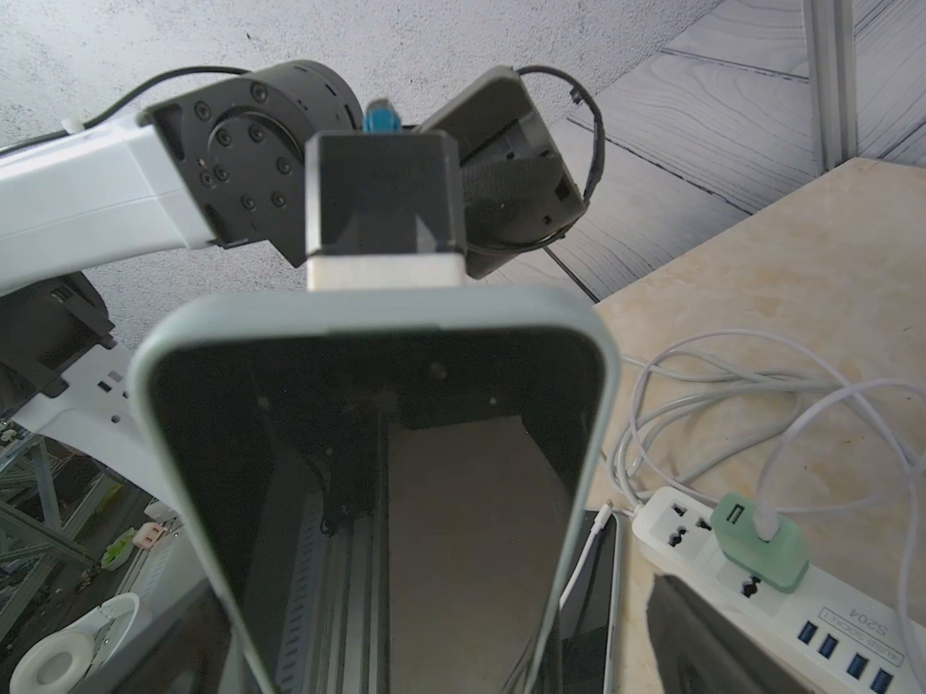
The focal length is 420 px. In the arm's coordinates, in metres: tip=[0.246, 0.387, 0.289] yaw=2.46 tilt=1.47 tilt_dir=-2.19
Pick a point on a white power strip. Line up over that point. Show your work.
White power strip: pixel (828, 629)
Going straight down, the gripper lands: below the picture
Gap right in the picture ≈ 0.105 m
Gap up in the picture ≈ 0.061 m
Picture right, in the arm's axes = (cos(yaw), sin(yaw)) = (cos(2.46), sin(2.46)) = (-0.777, 0.630)
Picture up, in the arm's axes = (-sin(yaw), cos(yaw)) = (-0.630, -0.777)
Move = gap right × picture right + gap up × picture up = 0.105 × (-0.777, 0.630) + 0.061 × (-0.630, -0.777) = (-0.120, 0.019) m
Target = tip + move = (0.246, 0.387) + (-0.120, 0.019) = (0.126, 0.406) m
Distance to move = √((-0.120)² + 0.019²) = 0.121 m
Lined up before moving (within 0.02 m)? 0.121 ≥ 0.02, so no
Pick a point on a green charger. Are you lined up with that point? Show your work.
Green charger: pixel (773, 559)
Going straight down, the gripper lands: below the picture
Gap right in the picture ≈ 0.095 m
Gap up in the picture ≈ 0.082 m
Picture right, in the arm's axes = (cos(yaw), sin(yaw)) = (cos(2.46), sin(2.46)) = (-0.777, 0.630)
Picture up, in the arm's axes = (-sin(yaw), cos(yaw)) = (-0.630, -0.777)
Move = gap right × picture right + gap up × picture up = 0.095 × (-0.777, 0.630) + 0.082 × (-0.630, -0.777) = (-0.125, -0.004) m
Target = tip + move = (0.246, 0.387) + (-0.125, -0.004) = (0.121, 0.383) m
Distance to move = √((-0.125)² + (-0.004)²) = 0.125 m
Lined up (within 0.02 m)? 0.125 ≥ 0.02, so no
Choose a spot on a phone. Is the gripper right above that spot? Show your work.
Phone: pixel (590, 611)
Going straight down, the gripper lands: below the picture
Gap right in the picture ≈ -0.024 m
Gap up in the picture ≈ 0.109 m
Picture right, in the arm's axes = (cos(yaw), sin(yaw)) = (cos(2.46), sin(2.46)) = (-0.777, 0.630)
Picture up, in the arm's axes = (-sin(yaw), cos(yaw)) = (-0.630, -0.777)
Move = gap right × picture right + gap up × picture up = -0.024 × (-0.777, 0.630) + 0.109 × (-0.630, -0.777) = (-0.050, -0.100) m
Target = tip + move = (0.246, 0.387) + (-0.050, -0.100) = (0.196, 0.287) m
Distance to move = √((-0.050)² + (-0.100)²) = 0.112 m
Lined up (within 0.02 m)? 0.112 ≥ 0.02, so no
